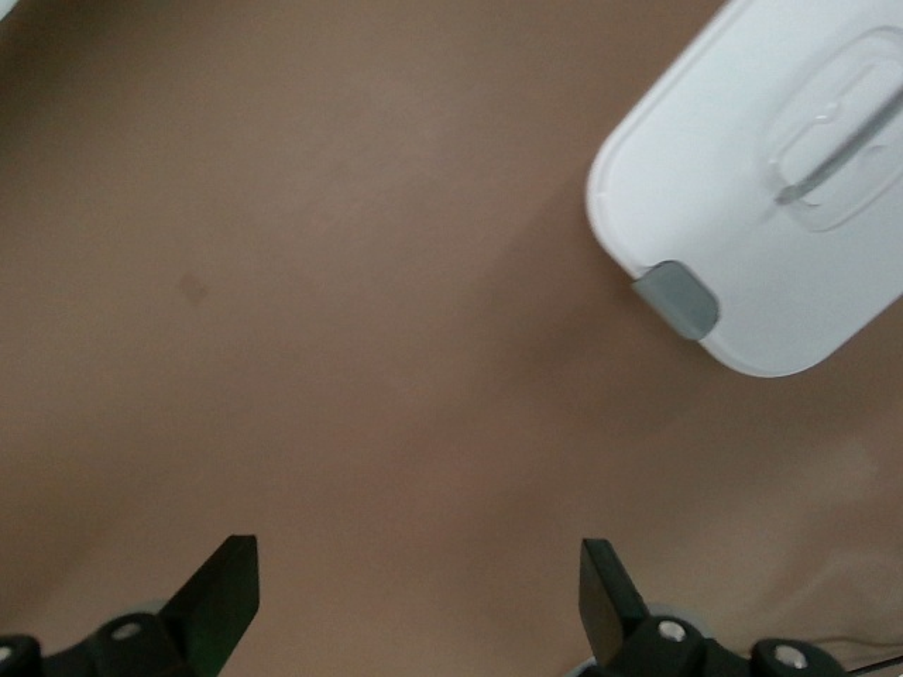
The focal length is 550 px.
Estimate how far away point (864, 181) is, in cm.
38.1
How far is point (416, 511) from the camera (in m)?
0.62
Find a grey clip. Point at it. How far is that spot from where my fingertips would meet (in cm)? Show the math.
Where the fingertips would meet: pixel (421, 551), depth ≈ 16.4 cm
Grey clip: pixel (669, 288), depth ≈ 39.5 cm
Ahead = object depth - fingertip depth = 39.5 - 16.4 = 23.1 cm
Right of the fingertips ≈ 16.5 cm
Down from the fingertips ≈ -10.3 cm
Total distance = √(ahead² + right² + down²) = √(23.1² + 16.5² + (-10.3)²) = 30.2 cm
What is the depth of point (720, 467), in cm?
59.4
